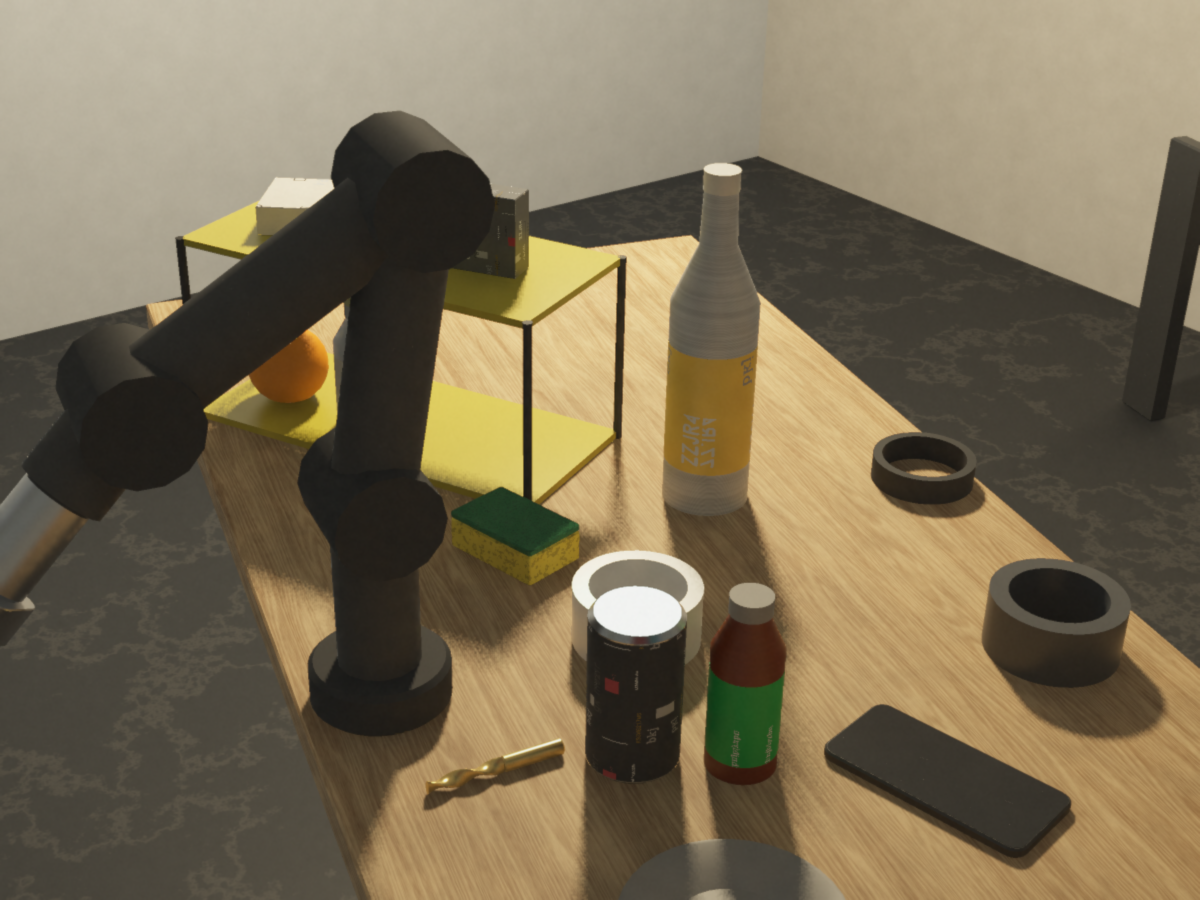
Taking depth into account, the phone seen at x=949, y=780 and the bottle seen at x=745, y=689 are 0.16 metres apart.
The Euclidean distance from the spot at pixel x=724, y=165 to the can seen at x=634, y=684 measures 0.47 metres.
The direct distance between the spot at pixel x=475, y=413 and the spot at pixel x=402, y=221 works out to 0.60 metres.
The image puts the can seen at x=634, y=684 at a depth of 1.10 metres.
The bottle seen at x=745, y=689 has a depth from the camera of 1.11 metres.
